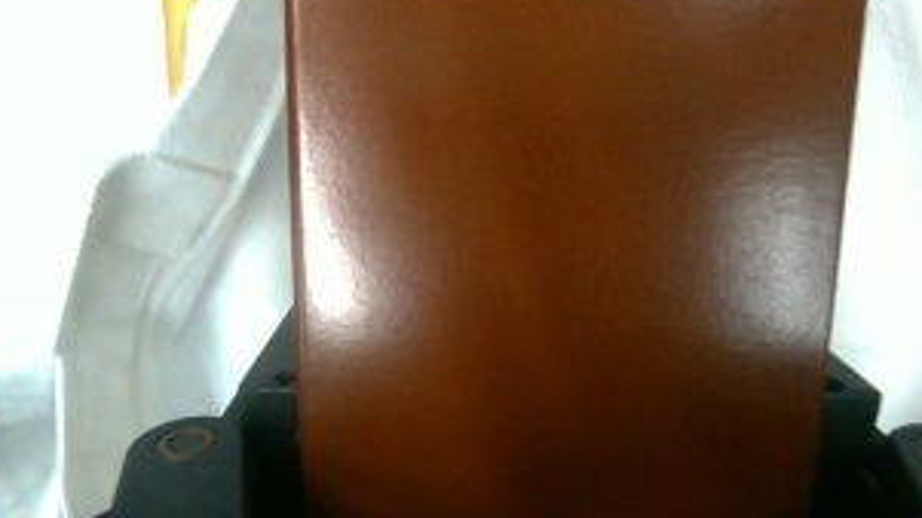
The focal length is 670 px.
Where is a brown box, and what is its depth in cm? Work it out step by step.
Position in the image: (577, 283)
Endpoints: (298, 297), (831, 297)
Size in pixels = 831 - 298 = 533 px
Actual size ~ 5.4 cm
Depth = focal length * actual size / size in pixels = 670 * 5.4 / 533 = 6.8 cm
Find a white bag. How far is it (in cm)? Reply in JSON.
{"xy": [117, 237], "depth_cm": 14.8}
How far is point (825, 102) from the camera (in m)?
0.06
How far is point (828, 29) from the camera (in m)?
0.06
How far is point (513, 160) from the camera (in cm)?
6.6
